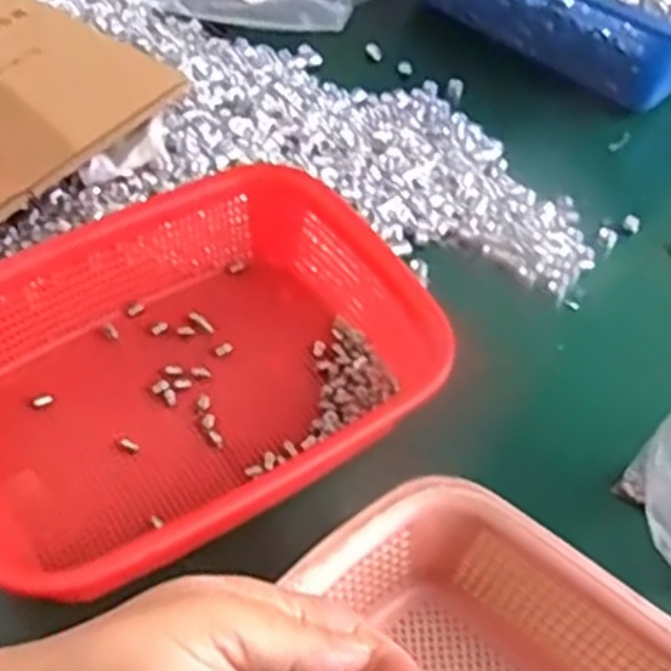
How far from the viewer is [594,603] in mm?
403

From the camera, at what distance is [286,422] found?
0.529 m

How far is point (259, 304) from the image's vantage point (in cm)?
58.7

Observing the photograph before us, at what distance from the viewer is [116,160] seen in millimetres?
649

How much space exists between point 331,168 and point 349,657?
17.24 inches

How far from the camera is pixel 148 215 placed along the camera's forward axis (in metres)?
0.548

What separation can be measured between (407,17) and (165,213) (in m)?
0.406

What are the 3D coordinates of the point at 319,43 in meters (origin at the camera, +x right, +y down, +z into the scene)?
(-0.016, -0.251, 0.793)

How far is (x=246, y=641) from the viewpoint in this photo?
290 millimetres

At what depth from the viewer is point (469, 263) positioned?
0.645 metres

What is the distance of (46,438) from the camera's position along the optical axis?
51.5cm

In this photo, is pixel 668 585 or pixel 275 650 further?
pixel 668 585

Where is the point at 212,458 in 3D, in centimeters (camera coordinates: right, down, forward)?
(-7.4, 7.4, 51.3)

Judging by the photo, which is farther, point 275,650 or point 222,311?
point 222,311

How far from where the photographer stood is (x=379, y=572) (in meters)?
0.434

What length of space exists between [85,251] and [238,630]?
313 mm

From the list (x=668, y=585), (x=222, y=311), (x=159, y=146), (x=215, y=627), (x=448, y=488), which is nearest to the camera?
(x=215, y=627)

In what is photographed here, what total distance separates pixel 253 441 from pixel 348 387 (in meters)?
0.069

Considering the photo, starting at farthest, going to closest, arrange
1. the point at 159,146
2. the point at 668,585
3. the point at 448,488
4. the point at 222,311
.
the point at 159,146
the point at 222,311
the point at 668,585
the point at 448,488

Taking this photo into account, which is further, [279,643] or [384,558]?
[384,558]

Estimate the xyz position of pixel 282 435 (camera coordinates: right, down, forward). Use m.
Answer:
(-0.033, 0.061, 0.522)

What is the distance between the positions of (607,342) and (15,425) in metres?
0.389

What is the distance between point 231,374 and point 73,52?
1.040 ft
